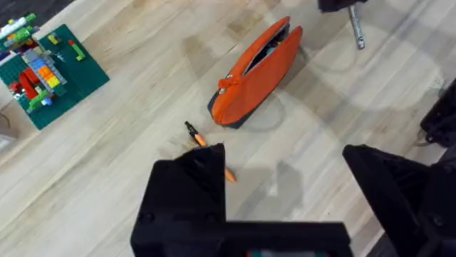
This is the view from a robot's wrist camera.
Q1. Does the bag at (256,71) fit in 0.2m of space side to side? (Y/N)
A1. Y

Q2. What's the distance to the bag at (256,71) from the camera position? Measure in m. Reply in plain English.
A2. Measured from the camera, the bag at (256,71) is 0.431m away.

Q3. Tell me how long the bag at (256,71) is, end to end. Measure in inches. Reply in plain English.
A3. The estimated length of the bag at (256,71) is 8.7in.

